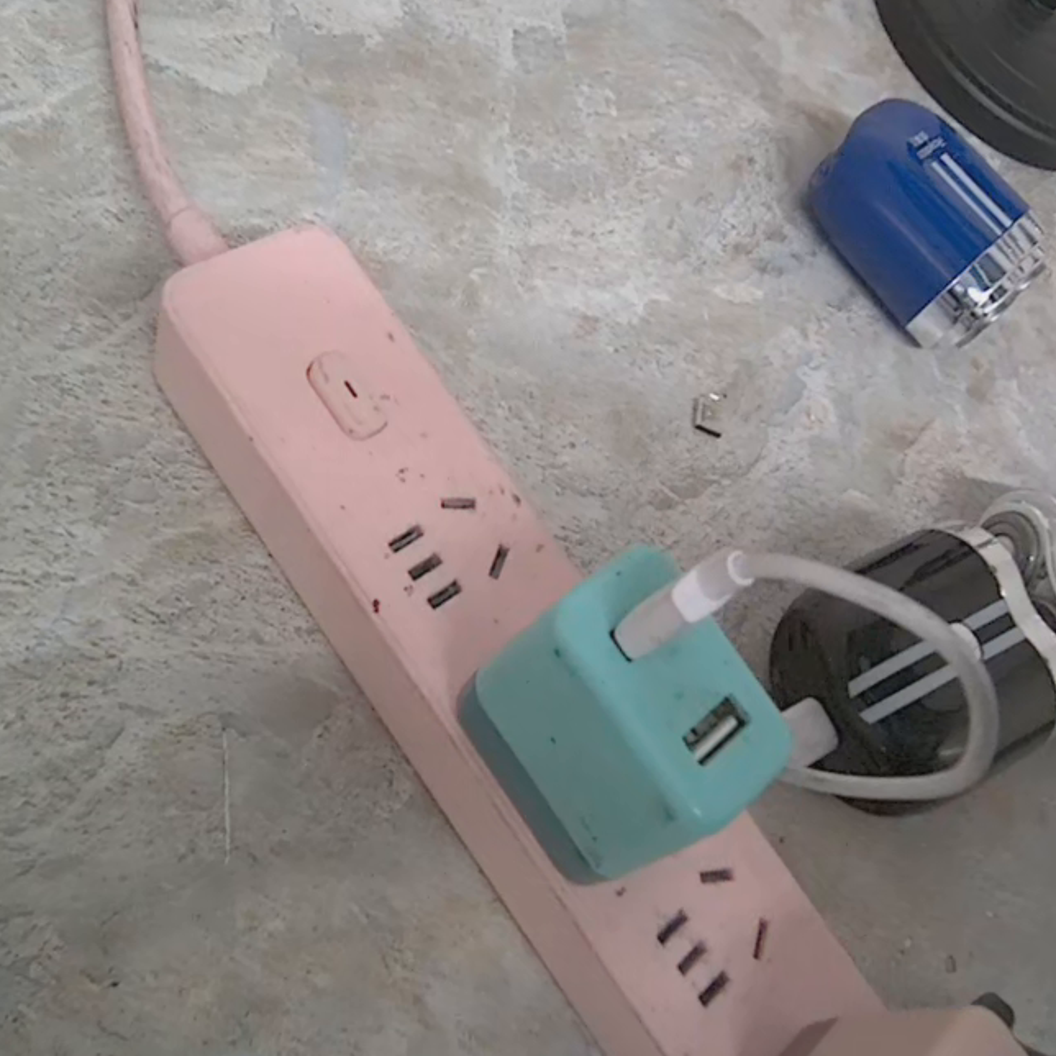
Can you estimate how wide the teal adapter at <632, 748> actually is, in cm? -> I'd put it at 4.9 cm.
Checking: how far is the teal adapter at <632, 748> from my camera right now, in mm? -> 188 mm.
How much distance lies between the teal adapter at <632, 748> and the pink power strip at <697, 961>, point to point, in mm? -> approx 52 mm
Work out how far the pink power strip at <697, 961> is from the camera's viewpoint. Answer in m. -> Approximately 0.213 m.
